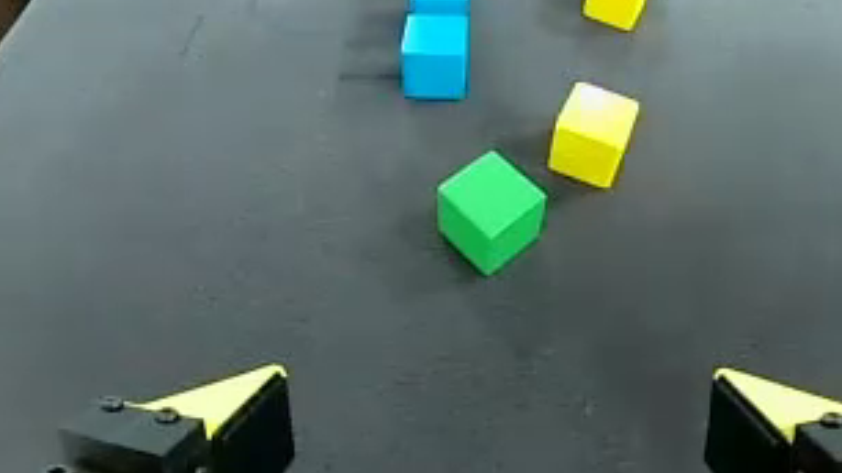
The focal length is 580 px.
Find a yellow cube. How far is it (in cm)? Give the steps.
Location: (595, 125)
Endpoints: (576, 176), (607, 91)
Apparent size = sqrt((607 - 576)^2 + (176 - 91)^2) = 90 px
Real size ≈ 4.0 cm
Distance from the camera = focal length * real size / apparent size = 580 * 4.0 / 90 = 25.8 cm
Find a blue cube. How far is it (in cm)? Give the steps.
Location: (436, 42)
Endpoints: (434, 15), (434, 97)
Apparent size = 97 - 15 = 82 px
Real size ≈ 4.1 cm
Distance from the camera = focal length * real size / apparent size = 580 * 4.1 / 82 = 29.0 cm
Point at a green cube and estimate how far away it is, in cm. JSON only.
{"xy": [491, 207], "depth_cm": 21.7}
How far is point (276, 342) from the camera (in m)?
0.21
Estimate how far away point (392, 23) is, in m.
0.33
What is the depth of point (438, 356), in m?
0.21
